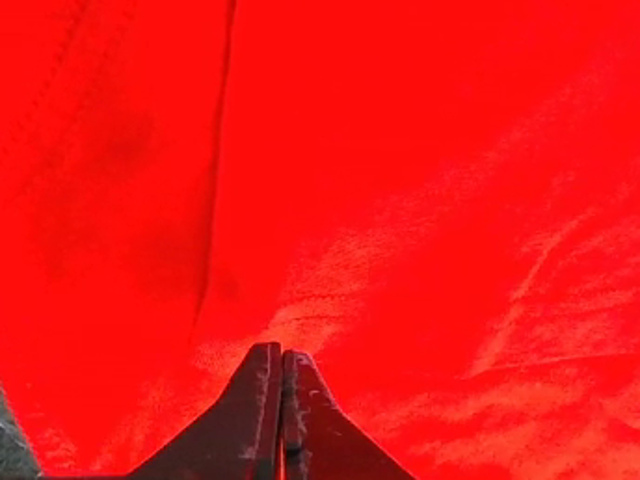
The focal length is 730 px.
> how far away is the point at (341, 84) from the camera in this shot
a) 0.109 meters
b) 0.153 meters
c) 0.078 meters
d) 0.214 meters
b
> If I'm looking through this camera, how far away is the point at (118, 440)?
a) 0.640 meters
b) 0.332 meters
c) 1.232 meters
d) 0.172 meters
d
> How far does the point at (631, 361) lie from the point of view of this shot?
a) 0.220 meters
b) 0.393 meters
a
> distance from the point at (302, 402) to the point at (631, 361)?
a) 0.146 meters
b) 0.085 meters
c) 0.252 meters
a
> Tell me how far into the scene the point at (266, 2) sits, measured from the camera.
a) 0.205 meters
b) 0.299 meters
c) 0.140 meters
c
> which is deeper the point at (598, 453) or the point at (302, 402)
a) the point at (302, 402)
b) the point at (598, 453)
b
